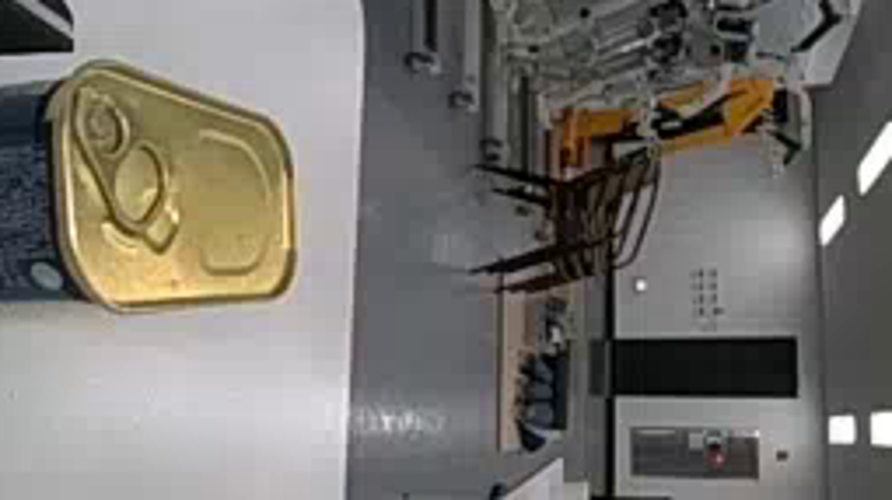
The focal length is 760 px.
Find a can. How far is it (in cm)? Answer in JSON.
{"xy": [99, 183], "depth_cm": 16.4}
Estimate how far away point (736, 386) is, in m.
8.192
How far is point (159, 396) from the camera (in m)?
0.261
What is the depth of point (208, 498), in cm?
28.7
